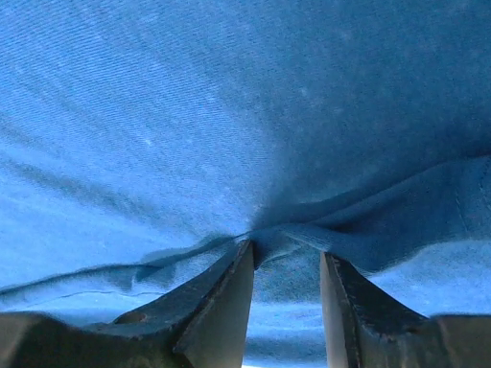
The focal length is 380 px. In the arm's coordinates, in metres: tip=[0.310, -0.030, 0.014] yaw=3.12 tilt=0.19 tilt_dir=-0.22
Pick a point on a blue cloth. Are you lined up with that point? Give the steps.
Blue cloth: pixel (397, 123)
Going straight down, the gripper lands at: (285, 248)
Gap right in the picture ≈ 0.032 m
Gap up in the picture ≈ 0.063 m
Picture right, in the arm's axes = (cos(yaw), sin(yaw)) = (cos(3.12), sin(3.12)) = (-1.000, 0.022)
Picture up, in the arm's axes = (-sin(yaw), cos(yaw)) = (-0.022, -1.000)
Move = gap right × picture right + gap up × picture up = 0.032 × (-1.000, 0.022) + 0.063 × (-0.022, -1.000) = (-0.033, -0.062) m
Target = tip + move = (0.310, -0.030) + (-0.033, -0.062) = (0.277, -0.092) m
Length of the move = √((-0.033)² + (-0.062)²) = 0.070 m
Lined up (within 0.02 m)? 0.070 ≥ 0.02, so no
